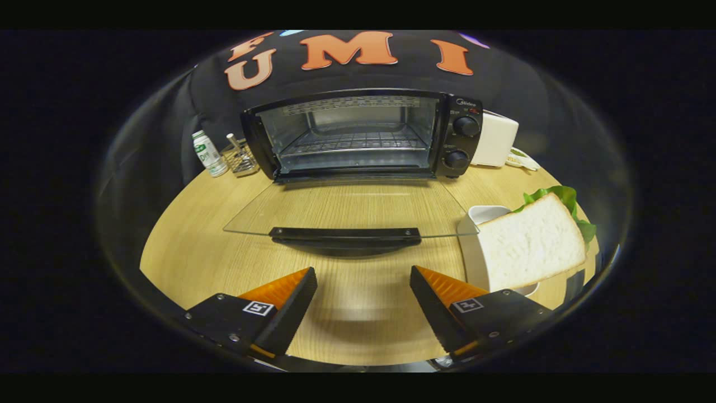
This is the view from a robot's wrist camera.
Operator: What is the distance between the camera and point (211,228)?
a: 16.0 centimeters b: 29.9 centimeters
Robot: b
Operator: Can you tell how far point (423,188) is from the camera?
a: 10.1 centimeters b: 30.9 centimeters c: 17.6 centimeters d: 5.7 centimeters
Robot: b
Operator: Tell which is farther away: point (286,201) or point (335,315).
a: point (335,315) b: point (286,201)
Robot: b
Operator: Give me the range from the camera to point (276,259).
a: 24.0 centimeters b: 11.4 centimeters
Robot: a
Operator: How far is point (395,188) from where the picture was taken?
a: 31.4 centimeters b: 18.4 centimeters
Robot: a
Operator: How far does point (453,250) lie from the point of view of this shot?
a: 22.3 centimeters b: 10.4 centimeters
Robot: a
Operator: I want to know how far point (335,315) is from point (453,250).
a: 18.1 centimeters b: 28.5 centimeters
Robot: a
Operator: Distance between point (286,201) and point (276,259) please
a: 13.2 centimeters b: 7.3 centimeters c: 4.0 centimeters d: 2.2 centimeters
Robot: a
